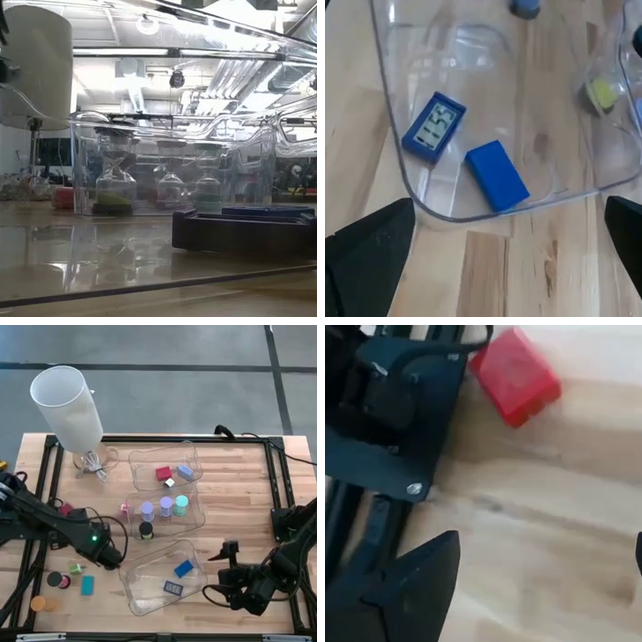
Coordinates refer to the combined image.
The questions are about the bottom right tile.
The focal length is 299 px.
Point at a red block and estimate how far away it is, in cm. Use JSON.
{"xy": [515, 375], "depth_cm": 20.3}
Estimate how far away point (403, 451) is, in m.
0.226
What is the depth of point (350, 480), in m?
0.237
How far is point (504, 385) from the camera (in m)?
0.204
